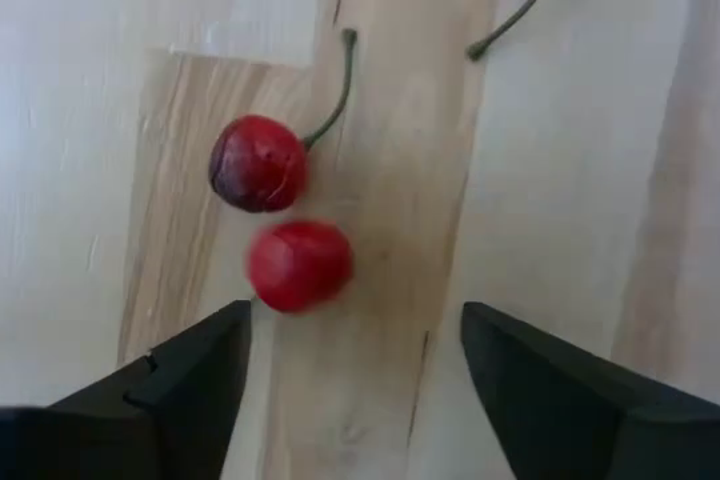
**Let me know whether the small dark red round fruit located at (302,254) exceeds 48 mm in width. Reply YES or NO.**
NO

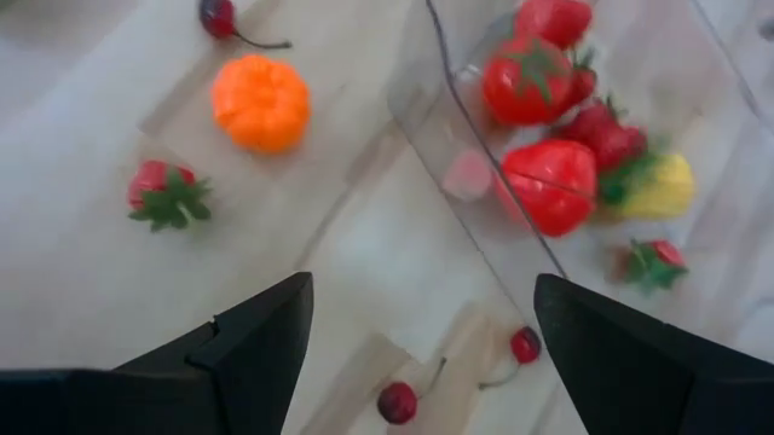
**Let me know whether the orange pumpkin exceeds 30 mm in width. Reply YES or NO.**
YES

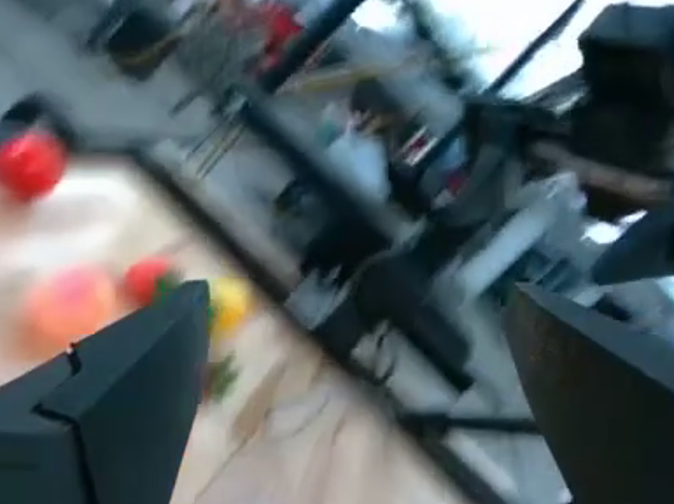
**Let me know whether the red fruit located at (30,163) exceeds 20 mm in width. Reply YES or NO.**
YES

